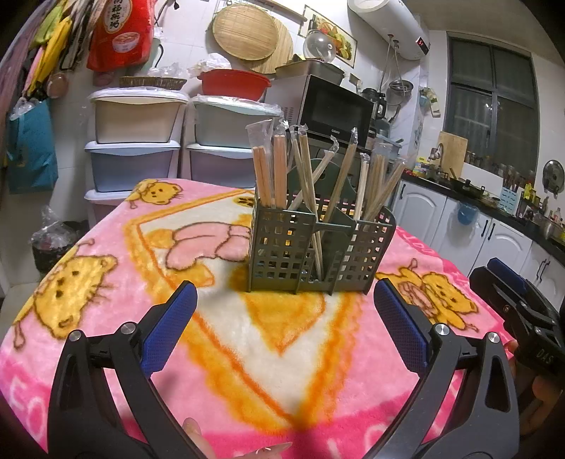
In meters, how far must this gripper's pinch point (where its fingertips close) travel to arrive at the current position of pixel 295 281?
0.139

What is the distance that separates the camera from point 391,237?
26.2cm

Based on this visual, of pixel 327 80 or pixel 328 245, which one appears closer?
pixel 328 245

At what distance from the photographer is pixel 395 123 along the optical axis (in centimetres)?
174.1

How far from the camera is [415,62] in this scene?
1407 mm

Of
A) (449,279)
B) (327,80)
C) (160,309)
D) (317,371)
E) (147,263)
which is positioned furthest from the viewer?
(327,80)

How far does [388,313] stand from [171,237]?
13.33 inches

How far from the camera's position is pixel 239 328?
20.0cm

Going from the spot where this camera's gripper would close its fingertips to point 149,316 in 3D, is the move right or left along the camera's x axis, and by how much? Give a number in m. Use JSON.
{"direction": "left", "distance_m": 0.055}

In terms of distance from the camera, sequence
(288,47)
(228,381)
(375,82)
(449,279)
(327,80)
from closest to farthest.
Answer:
1. (228,381)
2. (449,279)
3. (327,80)
4. (288,47)
5. (375,82)

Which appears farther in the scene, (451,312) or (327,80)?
(327,80)

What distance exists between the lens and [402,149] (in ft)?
5.747

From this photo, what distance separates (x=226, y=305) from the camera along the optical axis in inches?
8.87

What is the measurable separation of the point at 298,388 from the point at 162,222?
0.363m

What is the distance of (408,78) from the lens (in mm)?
1516

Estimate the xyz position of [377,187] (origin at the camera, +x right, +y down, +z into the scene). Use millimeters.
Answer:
(138, -55, 292)

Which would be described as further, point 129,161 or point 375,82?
point 375,82

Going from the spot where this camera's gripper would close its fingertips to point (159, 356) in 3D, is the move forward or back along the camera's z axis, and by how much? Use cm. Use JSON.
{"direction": "back", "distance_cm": 6.6}

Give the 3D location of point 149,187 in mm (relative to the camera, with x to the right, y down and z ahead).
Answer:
(-366, -104, 518)

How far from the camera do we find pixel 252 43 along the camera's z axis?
0.826 meters

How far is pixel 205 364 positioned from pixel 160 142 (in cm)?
70.4

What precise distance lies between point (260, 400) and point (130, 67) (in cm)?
105.1

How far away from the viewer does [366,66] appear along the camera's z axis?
137.8 centimetres

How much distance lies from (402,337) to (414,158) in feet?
7.656

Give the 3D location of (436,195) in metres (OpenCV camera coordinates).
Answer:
(1.181, -0.226, 1.355)

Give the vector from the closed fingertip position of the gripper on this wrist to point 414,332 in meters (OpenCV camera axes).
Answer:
(0.051, 0.007, -0.065)

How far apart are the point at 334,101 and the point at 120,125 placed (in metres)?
0.867
